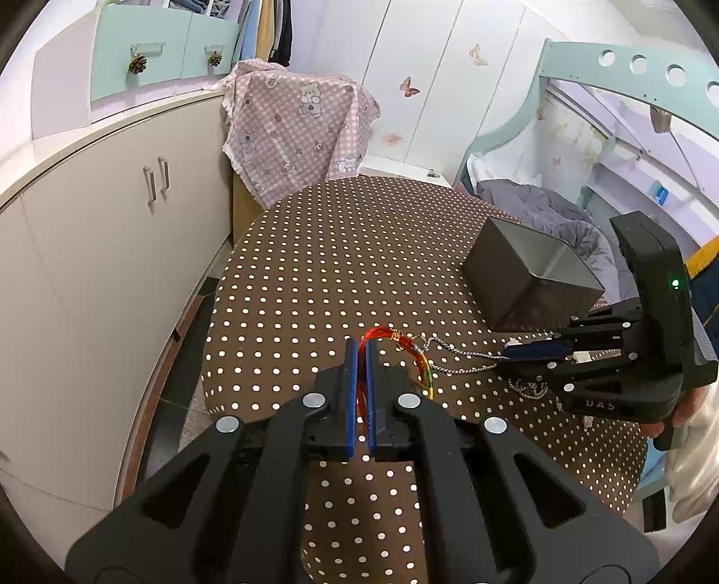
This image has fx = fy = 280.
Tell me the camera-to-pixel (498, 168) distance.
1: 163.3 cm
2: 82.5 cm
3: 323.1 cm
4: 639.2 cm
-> 1
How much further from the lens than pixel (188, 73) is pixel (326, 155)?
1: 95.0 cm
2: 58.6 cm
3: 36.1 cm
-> 3
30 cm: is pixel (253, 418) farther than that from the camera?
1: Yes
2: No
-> 2
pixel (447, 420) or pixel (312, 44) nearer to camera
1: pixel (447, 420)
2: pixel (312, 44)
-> 1
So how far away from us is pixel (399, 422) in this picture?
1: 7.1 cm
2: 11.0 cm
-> 1
